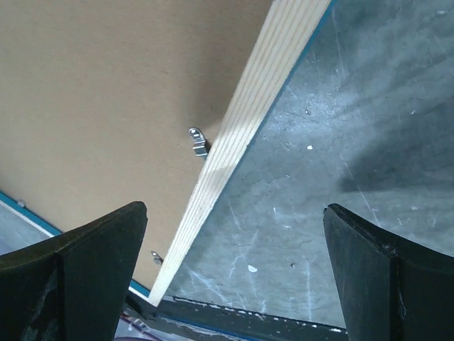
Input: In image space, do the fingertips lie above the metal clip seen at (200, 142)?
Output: no
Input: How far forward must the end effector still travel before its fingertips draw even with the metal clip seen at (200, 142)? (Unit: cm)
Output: 4.0 centimeters
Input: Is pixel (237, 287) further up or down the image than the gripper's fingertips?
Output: down
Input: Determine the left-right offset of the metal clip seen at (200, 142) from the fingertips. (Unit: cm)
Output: left 2.0 centimeters
